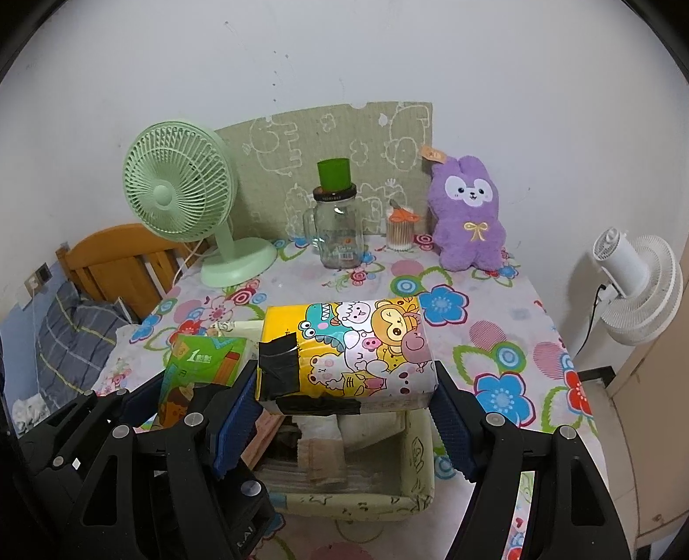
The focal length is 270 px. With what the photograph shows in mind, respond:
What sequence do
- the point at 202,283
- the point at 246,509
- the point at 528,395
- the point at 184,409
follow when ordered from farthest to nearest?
the point at 202,283
the point at 528,395
the point at 184,409
the point at 246,509

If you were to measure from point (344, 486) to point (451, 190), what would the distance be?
0.45 meters

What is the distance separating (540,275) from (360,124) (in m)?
0.58

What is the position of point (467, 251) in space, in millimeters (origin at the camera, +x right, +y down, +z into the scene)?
(203, -50, 415)

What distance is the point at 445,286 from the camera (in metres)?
0.41

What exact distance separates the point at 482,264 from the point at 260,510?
463 millimetres

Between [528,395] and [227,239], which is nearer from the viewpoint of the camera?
[528,395]

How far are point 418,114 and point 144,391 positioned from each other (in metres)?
0.55

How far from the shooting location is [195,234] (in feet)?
1.32

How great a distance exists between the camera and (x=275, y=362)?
0.10 m

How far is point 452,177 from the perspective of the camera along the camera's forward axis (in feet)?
1.41

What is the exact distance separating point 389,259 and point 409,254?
1.61 inches

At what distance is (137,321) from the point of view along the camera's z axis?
2.679ft

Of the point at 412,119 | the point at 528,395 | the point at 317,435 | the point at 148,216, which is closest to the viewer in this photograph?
the point at 317,435

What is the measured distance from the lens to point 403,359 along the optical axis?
0.334 ft

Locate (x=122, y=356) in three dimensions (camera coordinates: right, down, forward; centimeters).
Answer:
(-39.0, 12.7, 34.1)

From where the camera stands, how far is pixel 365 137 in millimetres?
473

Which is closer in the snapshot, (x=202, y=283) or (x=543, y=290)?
(x=202, y=283)

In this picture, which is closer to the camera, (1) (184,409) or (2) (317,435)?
(1) (184,409)

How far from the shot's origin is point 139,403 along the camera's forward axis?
0.10 meters

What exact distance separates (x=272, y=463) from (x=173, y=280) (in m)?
0.70

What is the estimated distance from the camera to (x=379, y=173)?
51.2cm

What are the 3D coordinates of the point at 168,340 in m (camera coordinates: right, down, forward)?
(-0.291, 0.096, 0.370)
